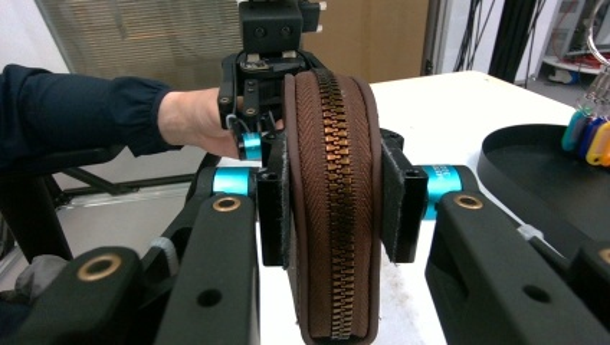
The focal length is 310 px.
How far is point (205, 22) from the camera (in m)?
1.350
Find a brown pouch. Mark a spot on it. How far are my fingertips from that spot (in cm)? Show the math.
Where the fingertips would meet: pixel (329, 190), depth ≈ 11.2 cm
Brown pouch: pixel (331, 121), depth ≈ 9.4 cm
Forward = object depth - fingertip depth = 9.4 - 11.2 = -1.8 cm
Right of the fingertips ≈ -0.1 cm
Down from the fingertips ≈ -2.2 cm
Straight-line distance = √(forward² + right² + down²) = √((-1.8)² + (-0.1)² + (-2.2)²) = 2.8 cm
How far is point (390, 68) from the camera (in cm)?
190.2
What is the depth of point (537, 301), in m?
0.052
